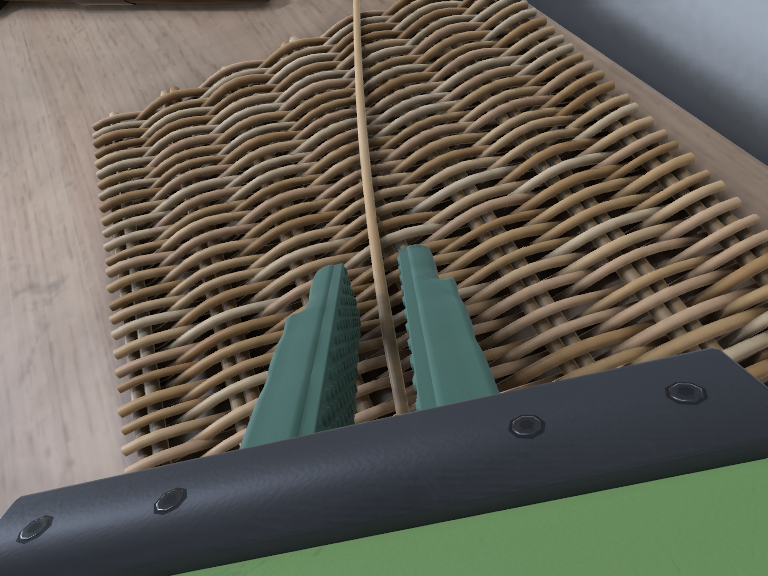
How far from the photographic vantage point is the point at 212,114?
284mm

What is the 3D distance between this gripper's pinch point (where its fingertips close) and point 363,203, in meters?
0.05

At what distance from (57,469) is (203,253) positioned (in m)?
0.10

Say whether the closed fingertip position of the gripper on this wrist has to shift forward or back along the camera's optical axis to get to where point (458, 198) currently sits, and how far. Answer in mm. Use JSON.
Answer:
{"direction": "forward", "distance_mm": 34}

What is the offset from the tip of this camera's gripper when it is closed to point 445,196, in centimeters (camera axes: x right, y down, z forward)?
(2.9, -3.9, 3.5)

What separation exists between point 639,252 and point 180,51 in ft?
1.02

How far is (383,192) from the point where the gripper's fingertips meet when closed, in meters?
0.06

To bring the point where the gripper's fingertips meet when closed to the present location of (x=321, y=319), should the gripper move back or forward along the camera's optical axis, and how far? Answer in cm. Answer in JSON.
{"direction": "back", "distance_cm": 4.6}

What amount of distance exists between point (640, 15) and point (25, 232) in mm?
343

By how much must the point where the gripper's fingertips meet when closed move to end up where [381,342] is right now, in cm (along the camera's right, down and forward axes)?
(0.1, 2.2, 0.7)

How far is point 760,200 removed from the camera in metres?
0.20

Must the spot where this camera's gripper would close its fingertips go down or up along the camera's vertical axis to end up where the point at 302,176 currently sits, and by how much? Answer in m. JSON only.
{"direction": "up", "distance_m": 0.053}

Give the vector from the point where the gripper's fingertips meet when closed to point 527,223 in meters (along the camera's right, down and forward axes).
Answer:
(0.062, -0.026, 0.024)

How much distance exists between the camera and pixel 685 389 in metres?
0.07

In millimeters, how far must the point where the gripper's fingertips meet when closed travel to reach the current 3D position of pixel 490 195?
68

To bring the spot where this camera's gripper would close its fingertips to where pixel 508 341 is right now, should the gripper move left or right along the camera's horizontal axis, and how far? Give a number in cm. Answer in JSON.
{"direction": "right", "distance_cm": 5.0}

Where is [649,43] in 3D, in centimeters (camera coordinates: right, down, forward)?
(13.4, -12.3, 25.4)

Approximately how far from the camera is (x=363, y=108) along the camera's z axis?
9.76 inches

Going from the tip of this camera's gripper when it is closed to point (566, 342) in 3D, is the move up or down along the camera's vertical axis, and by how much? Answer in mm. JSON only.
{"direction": "down", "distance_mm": 21}

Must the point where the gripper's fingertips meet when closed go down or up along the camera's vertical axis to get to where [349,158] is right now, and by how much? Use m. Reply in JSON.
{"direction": "up", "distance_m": 0.060}
